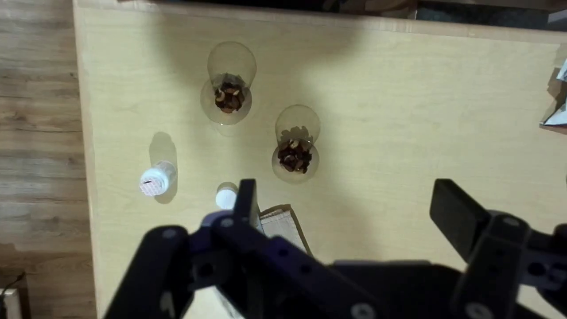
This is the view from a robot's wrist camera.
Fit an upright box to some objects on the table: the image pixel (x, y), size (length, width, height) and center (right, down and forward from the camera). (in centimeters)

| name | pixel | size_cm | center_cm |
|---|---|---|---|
| white bottle cap | [154, 181] | [4.5, 4.2, 8.8] | [-23.1, 3.3, 61.0] |
| white bottle | [156, 180] | [5.1, 4.1, 8.8] | [-23.0, 3.4, 61.1] |

